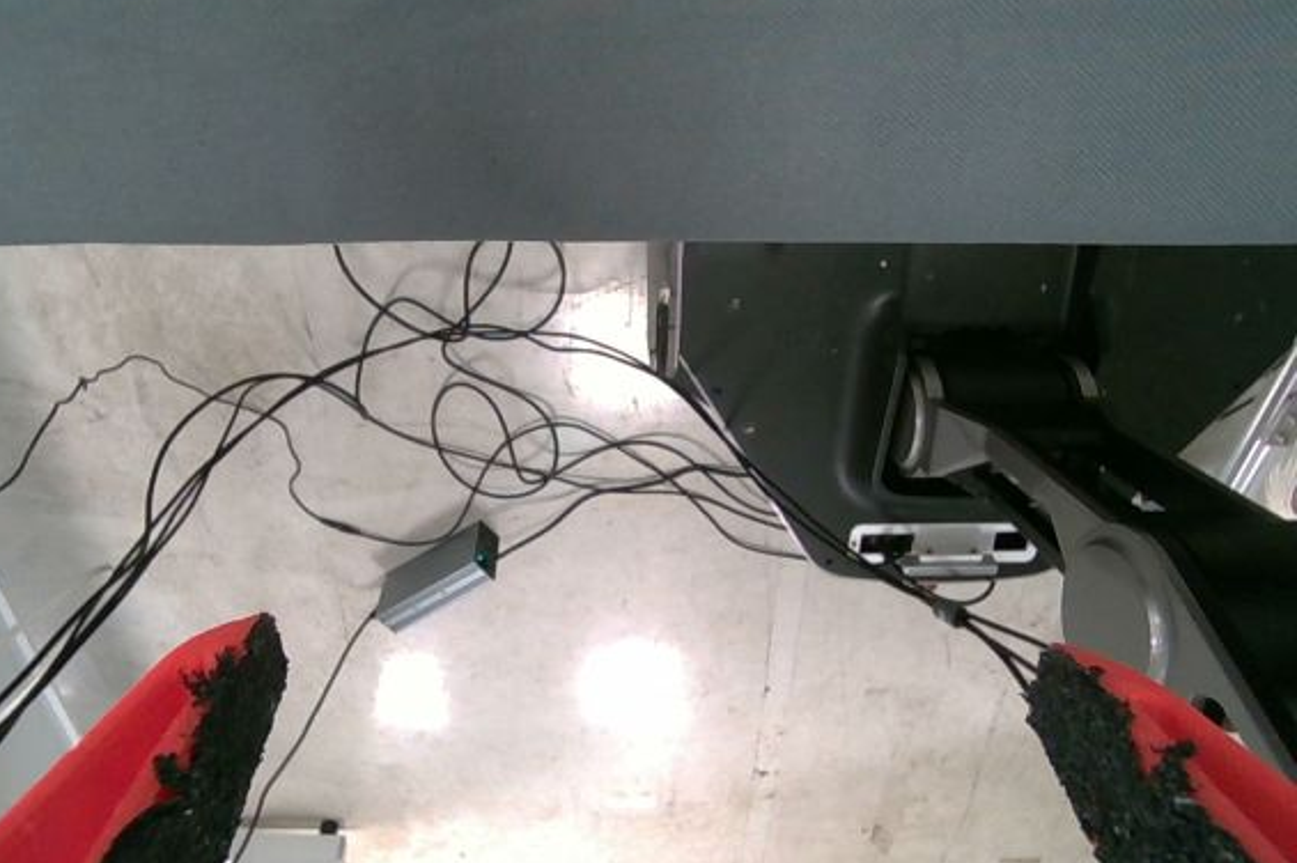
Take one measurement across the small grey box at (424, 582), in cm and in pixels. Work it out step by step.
Actual span ~ 21.9 cm
Endpoints: (377, 609), (497, 542)
Apparent span = sqrt((497 - 377)**2 + (609 - 542)**2) = 137 px
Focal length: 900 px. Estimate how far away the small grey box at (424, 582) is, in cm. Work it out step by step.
Depth = focal length * actual span / apparent span = 900 * 21.9 / 137 = 143.9 cm
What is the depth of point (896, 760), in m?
1.79
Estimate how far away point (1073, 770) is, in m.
0.09
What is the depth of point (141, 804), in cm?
7.0
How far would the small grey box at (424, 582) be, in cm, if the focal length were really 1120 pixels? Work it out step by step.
Depth = focal length * actual span / apparent span = 1120 * 21.9 / 137 = 179.0 cm
